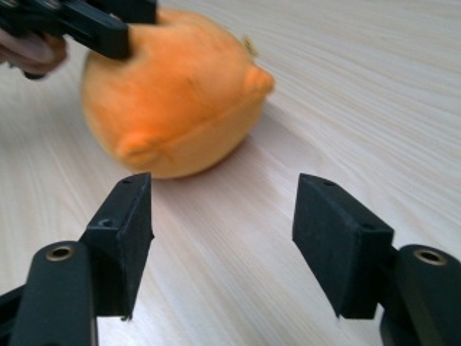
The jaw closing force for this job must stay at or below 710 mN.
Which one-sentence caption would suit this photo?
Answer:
A soft orange toy sits on a pale wood-grain surface beyond a pair of open black gripper jaws.
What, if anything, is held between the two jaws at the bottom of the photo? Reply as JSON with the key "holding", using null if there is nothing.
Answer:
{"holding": null}
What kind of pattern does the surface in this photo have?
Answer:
It has a pale, streaky wood-grain pattern.
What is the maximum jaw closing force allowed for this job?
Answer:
710 mN
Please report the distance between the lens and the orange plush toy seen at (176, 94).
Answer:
181 mm
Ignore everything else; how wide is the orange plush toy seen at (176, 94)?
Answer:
112 mm
